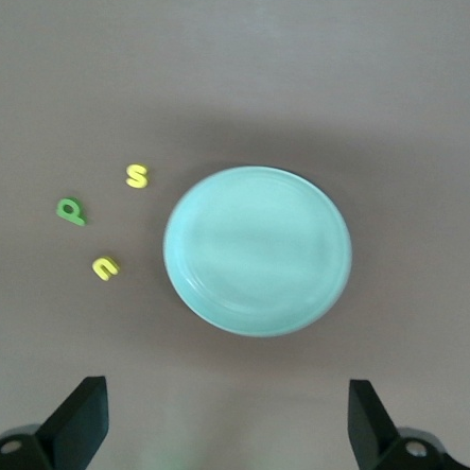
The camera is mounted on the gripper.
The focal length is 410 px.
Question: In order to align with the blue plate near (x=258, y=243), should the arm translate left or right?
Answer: right

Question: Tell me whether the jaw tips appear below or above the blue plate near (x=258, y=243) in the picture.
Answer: below

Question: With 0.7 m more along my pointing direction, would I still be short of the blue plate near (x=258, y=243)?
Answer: no

